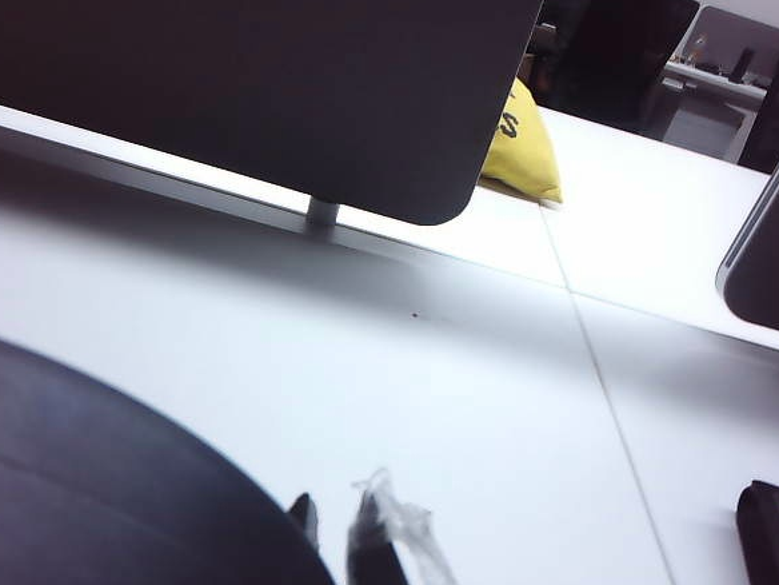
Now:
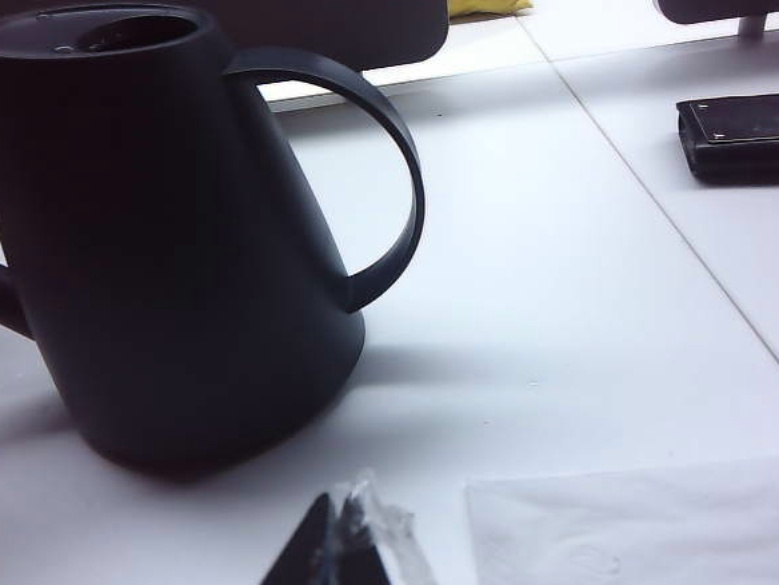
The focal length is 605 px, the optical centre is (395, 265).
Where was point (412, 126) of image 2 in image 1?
[375, 316]
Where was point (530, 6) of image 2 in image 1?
[559, 200]
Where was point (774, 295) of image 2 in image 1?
out of view
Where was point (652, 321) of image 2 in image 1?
out of view
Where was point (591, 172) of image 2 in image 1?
[609, 548]
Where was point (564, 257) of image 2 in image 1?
out of view
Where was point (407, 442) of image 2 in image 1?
out of view
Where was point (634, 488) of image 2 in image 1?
out of view
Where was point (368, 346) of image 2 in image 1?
out of view
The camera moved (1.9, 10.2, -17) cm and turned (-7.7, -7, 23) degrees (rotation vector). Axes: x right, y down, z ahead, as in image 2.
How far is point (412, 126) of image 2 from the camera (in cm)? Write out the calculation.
Match in image 1: (375, 316)
Lens distortion: small
Without the rotation = (375, 316) rotated by (7.7, 7, -23) degrees = (453, 226)
Shift in y = 226 − 126 = 100 px
Pixels from centre = 226 − 265 = -39 px
Depth = (focal length × move down − pixels from centre × move ahead) / shift = (605 × 10.2 − (-39) × (-17)) / 100 = (6171 − 663) / 100 = 5508 / 100 = 55.1 cm
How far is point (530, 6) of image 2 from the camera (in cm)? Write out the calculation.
Match in image 1: (559, 200)
Lens distortion: small
Without the rotation = (559, 200) rotated by (7.7, 7, -23) degrees = (587, 35)
Shift in x = 587 − 530 = 57 px
Pixels from centre = 587 − 395 = 192 px
Depth = (focal length × move right − pixels from centre × move ahead) / shift = (605 × 1.9 − 192 × (-17)) / 57 = (1149.5 − (-3264)) / 57 = 4413.5 / 57 = 77.4 cm
